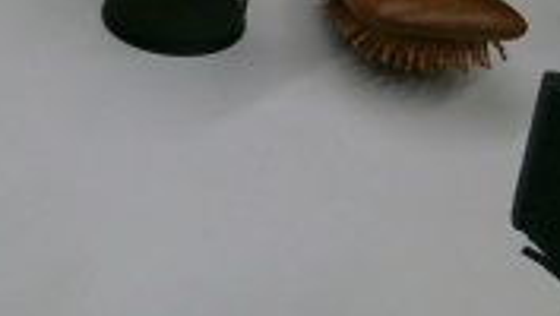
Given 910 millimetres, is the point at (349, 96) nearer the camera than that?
Yes.
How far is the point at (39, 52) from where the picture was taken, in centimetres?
34.1 centimetres.
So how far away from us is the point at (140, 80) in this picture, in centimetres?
34.1 centimetres, roughly.
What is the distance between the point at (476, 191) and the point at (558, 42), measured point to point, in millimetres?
Just about 178 millimetres.
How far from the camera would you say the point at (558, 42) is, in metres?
About 0.456 metres.
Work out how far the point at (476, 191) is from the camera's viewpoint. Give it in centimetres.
It's roughly 32.4 centimetres from the lens.
